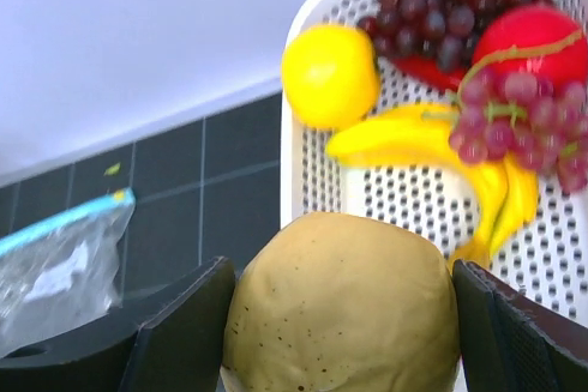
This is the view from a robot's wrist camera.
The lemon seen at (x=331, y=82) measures 3 inches across.
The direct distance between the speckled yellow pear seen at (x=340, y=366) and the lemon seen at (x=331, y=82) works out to 10 inches.
